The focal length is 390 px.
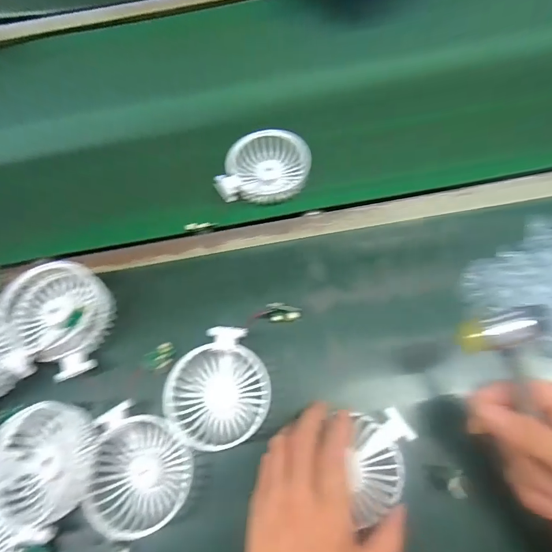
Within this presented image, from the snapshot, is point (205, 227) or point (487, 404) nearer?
point (487, 404)

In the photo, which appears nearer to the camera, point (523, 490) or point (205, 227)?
point (523, 490)

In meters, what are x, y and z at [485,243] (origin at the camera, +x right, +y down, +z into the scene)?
(0.220, -0.034, 0.407)

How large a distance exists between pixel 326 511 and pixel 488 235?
1.025 ft

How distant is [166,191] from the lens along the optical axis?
727 millimetres

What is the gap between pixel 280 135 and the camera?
0.462 metres

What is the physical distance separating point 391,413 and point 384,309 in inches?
4.17

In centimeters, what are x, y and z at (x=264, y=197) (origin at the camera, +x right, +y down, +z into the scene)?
(-1.3, -9.0, 44.5)

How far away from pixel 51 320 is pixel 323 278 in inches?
10.80

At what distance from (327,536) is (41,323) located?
0.318 meters

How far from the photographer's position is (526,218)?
410mm

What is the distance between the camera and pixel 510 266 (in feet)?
1.286

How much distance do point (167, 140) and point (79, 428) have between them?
55.1 centimetres

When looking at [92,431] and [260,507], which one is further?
[92,431]

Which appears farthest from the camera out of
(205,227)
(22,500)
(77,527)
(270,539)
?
(205,227)

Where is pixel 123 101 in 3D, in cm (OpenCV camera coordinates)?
(-29.7, -33.9, 74.9)

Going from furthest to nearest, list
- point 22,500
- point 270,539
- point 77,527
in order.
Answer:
point 77,527
point 22,500
point 270,539

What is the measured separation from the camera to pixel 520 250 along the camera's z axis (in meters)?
0.400

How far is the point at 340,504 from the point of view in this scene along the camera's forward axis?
26.4 cm

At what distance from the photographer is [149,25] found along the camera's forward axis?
692 mm

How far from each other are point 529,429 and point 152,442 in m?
0.303

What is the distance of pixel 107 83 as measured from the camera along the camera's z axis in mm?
723

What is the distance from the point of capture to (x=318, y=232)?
428 millimetres
